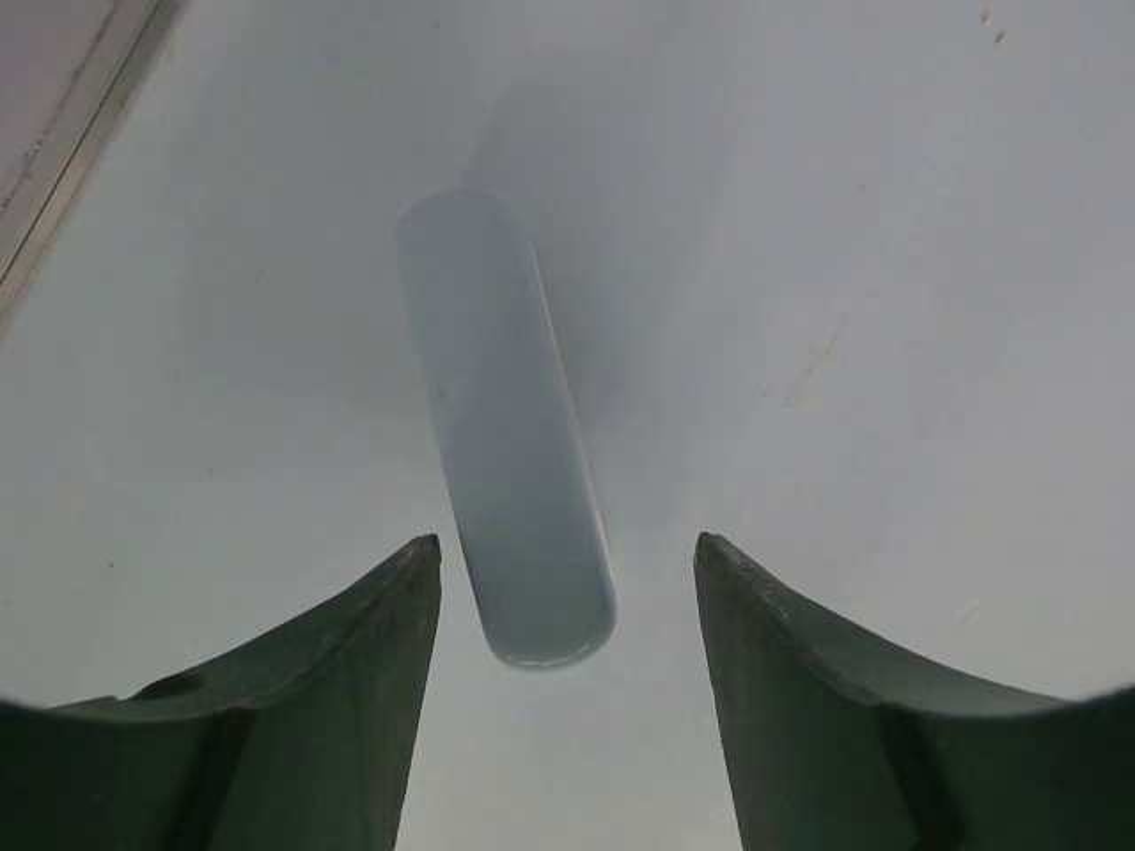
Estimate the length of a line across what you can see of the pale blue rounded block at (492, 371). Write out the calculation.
Real size ~ 10.1 cm
Endpoints: (450, 190), (562, 665)
Size in pixels = sqrt((562 - 450)**2 + (665 - 190)**2) = 488 px
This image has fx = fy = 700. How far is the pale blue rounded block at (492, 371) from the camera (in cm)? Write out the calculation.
Distance from the camera = focal length * real size / size in pixels = 700 * 10.1 / 488 = 14.5 cm
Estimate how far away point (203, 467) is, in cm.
18.2
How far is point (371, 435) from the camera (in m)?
0.181
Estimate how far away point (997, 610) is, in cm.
18.5
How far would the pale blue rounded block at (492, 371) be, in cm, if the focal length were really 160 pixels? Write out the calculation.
Distance from the camera = focal length * real size / size in pixels = 160 * 10.1 / 488 = 3.3 cm
